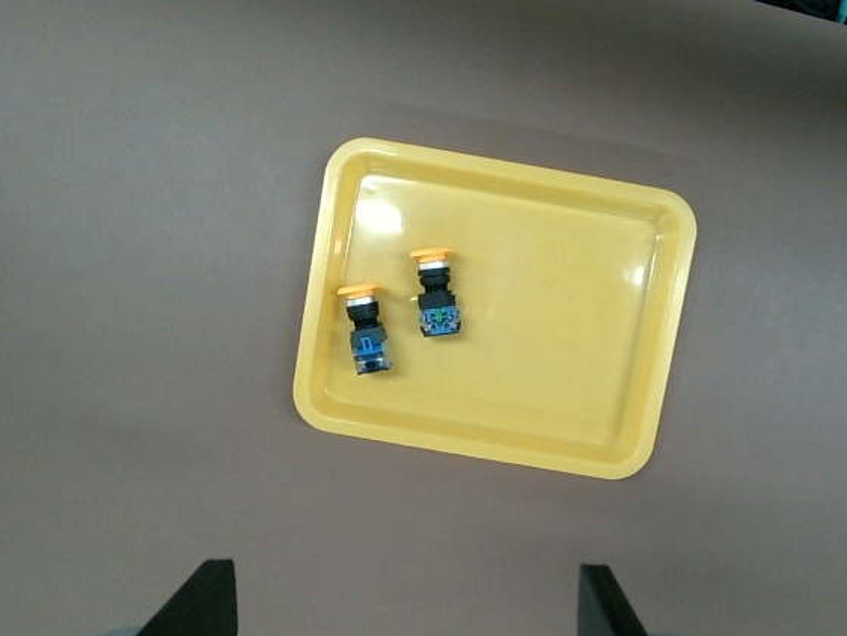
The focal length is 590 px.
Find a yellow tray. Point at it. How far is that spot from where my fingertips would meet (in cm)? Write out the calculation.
Where the fingertips would meet: at (413, 576), depth ≈ 16.4 cm
Yellow tray: at (570, 262), depth ≈ 54.5 cm
Forward = object depth − fingertip depth = 54.5 − 16.4 = 38.1 cm
Right of the fingertips ≈ 12.2 cm
Down from the fingertips ≈ -15.4 cm
Total distance = √(forward² + right² + down²) = √(38.1² + 12.2² + (-15.4)²) = 42.9 cm
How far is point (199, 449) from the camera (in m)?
0.567
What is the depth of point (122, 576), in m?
0.578
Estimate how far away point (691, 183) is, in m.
0.537
